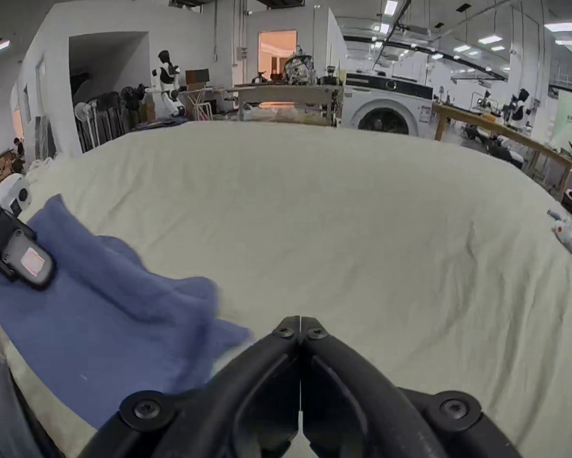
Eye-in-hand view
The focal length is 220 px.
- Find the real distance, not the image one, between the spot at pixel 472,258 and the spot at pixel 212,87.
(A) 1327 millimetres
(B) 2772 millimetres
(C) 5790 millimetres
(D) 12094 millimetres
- (C) 5790 millimetres
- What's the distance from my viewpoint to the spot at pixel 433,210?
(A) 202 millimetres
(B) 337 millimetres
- (B) 337 millimetres
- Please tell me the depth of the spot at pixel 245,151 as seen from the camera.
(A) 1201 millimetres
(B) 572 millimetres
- (B) 572 millimetres
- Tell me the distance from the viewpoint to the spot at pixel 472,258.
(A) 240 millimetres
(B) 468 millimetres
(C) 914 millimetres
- (A) 240 millimetres
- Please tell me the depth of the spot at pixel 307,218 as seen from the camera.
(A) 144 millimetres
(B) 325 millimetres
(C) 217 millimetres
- (B) 325 millimetres
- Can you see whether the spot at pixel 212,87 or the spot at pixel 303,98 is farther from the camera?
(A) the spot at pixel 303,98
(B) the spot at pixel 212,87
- (B) the spot at pixel 212,87
